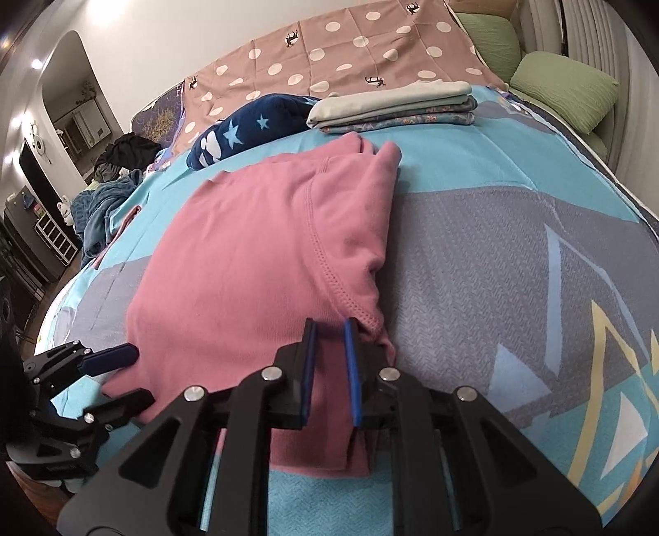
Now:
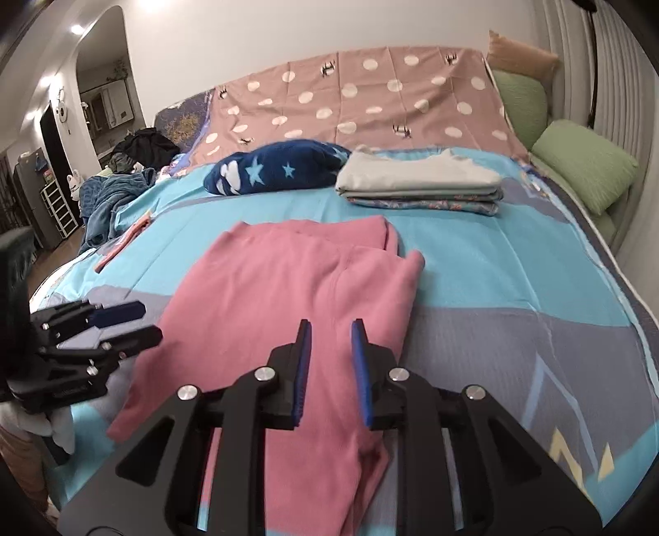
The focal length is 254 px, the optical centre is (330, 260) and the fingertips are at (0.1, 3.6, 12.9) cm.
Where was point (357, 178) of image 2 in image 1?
[327, 108]
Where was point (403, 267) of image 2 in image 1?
[377, 157]
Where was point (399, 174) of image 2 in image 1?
[367, 98]
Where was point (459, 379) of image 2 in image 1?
[461, 252]
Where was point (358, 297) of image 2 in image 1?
[334, 188]
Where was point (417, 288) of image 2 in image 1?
[397, 173]
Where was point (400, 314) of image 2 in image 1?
[381, 192]
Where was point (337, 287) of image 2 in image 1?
[313, 185]
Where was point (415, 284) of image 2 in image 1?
[394, 168]
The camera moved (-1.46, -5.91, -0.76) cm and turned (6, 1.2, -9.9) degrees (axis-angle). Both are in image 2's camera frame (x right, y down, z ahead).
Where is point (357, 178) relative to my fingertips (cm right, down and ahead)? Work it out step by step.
In image 1: (327, 108)
Lens distortion: too large to triangulate
Depth by eye ≈ 31.8 cm
Right of the camera ≈ 3.6 cm
Down from the camera ≈ -10.7 cm
Offset = (right, down, depth) - fingertips = (3.6, -10.7, 31.8) - (0.1, 3.6, 12.9) = (3.5, -14.3, 18.9) cm
Between the fingers? no
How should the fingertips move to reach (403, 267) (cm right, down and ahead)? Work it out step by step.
In image 1: (377, 157)
Lens distortion: too large to triangulate
Depth by eye ≈ 21.2 cm
Right of the camera ≈ 6.3 cm
Down from the camera ≈ 0.6 cm
Offset = (right, down, depth) - fingertips = (6.3, 0.6, 21.2) - (0.1, 3.6, 12.9) = (6.2, -3.0, 8.3) cm
Between the fingers? no
